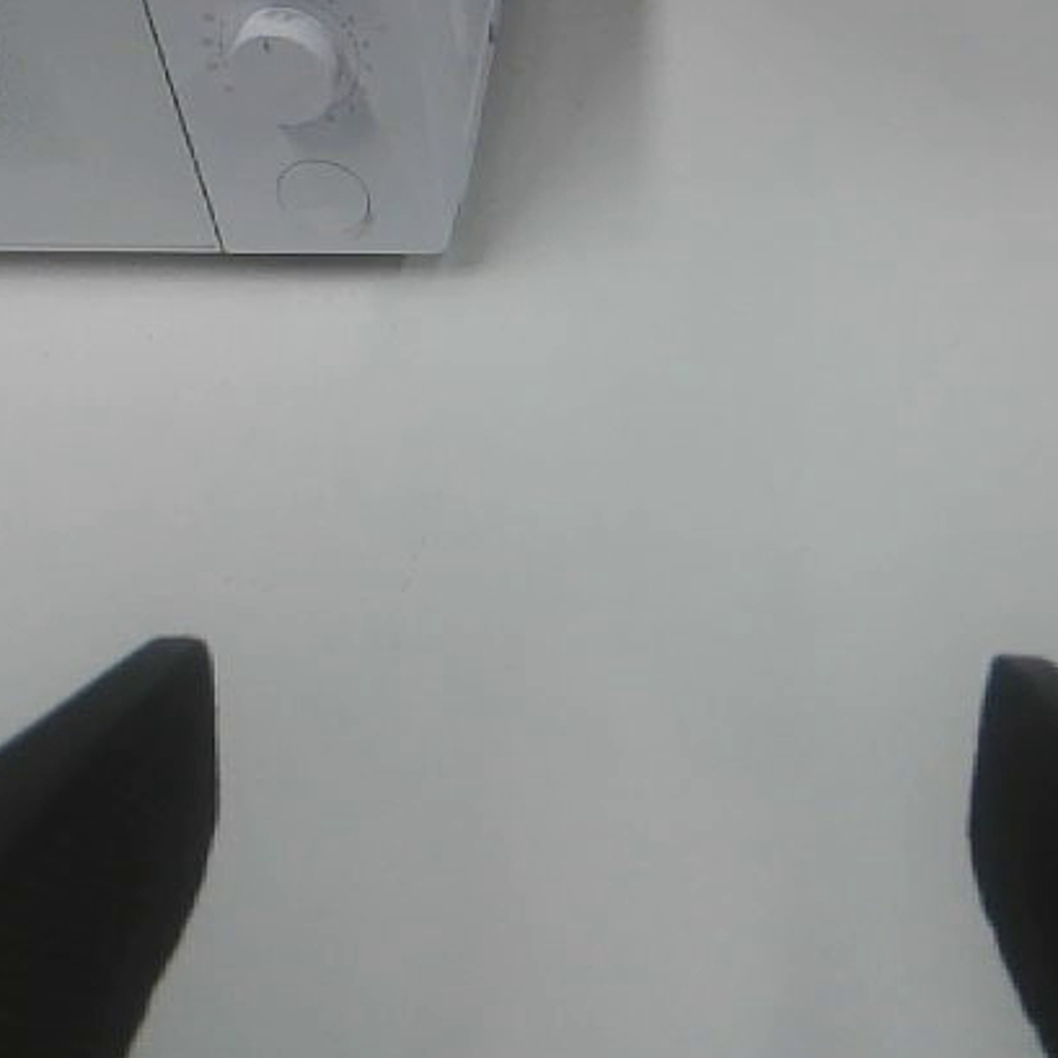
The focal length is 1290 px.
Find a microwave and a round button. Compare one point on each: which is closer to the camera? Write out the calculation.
Microwave: pixel (161, 40), depth: about 45.1 cm
Round button: pixel (324, 195), depth: about 49.9 cm
Compare the depths: 45.1 < 49.9
Closer: microwave
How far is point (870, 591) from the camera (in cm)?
41.2
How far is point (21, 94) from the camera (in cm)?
47.0
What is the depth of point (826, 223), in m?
0.54
